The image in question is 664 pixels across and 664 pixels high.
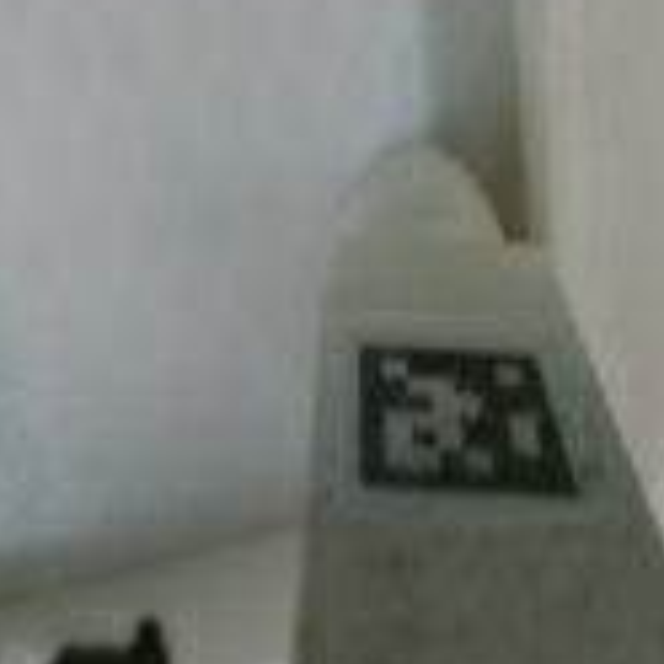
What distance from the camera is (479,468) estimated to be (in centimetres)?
8.0

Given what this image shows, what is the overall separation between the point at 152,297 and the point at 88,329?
0.44 inches

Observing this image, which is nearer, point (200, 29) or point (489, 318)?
point (489, 318)

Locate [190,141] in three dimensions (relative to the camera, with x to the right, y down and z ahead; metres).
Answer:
(-0.023, -0.017, 0.140)

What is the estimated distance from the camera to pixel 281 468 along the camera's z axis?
0.491 ft

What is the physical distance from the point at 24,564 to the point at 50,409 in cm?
1.7

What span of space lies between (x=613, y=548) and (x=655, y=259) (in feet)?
0.17

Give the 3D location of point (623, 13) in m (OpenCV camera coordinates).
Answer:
(0.039, -0.024, 0.109)

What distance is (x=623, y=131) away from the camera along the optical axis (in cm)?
11.2

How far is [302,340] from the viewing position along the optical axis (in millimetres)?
145

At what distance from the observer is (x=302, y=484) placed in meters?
0.15

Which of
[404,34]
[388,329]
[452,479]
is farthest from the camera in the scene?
[404,34]

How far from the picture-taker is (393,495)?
7.8cm

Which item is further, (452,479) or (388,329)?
(388,329)

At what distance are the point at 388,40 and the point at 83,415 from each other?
63 millimetres

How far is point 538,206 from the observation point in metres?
0.12

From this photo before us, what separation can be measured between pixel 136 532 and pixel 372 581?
9.1 cm

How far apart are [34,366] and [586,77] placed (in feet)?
0.31

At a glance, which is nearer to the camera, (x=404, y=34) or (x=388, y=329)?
(x=388, y=329)

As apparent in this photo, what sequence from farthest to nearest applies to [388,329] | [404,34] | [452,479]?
[404,34], [388,329], [452,479]

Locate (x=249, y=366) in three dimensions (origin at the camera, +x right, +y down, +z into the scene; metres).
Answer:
(-0.014, 0.003, 0.147)

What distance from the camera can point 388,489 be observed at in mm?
78

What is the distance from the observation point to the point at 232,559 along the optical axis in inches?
5.88
